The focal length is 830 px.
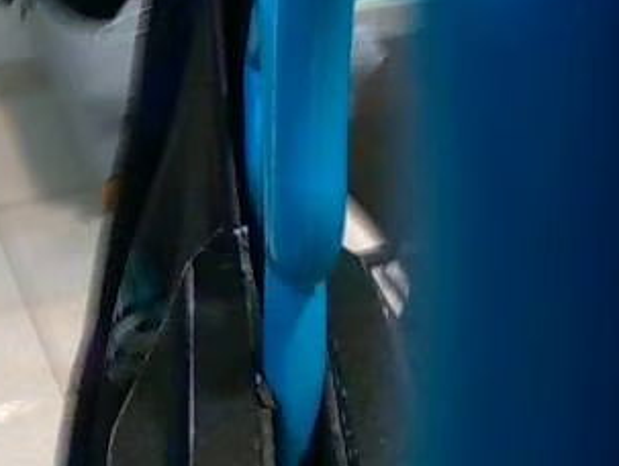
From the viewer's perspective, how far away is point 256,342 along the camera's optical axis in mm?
75

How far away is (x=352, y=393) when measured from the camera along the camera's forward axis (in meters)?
0.071

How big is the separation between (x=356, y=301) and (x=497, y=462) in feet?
0.076

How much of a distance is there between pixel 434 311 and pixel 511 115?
0.014 m

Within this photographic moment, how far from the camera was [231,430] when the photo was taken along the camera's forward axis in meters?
0.069

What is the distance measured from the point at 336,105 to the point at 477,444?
0.084 ft

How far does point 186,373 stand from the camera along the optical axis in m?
0.073

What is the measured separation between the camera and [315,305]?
0.072m

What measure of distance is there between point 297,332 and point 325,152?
16 millimetres

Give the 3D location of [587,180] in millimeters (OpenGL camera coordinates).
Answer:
(17, 3, -53)

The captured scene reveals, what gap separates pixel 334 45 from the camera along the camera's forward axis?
60 millimetres

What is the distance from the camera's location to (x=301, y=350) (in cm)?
7.1

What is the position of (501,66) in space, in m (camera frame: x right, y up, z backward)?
(0.012, 0.011, -0.053)

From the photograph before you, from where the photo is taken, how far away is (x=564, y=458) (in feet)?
0.184

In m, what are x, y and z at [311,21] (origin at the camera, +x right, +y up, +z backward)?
(0.000, 0.015, -0.059)

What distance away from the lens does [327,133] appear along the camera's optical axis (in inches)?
2.50
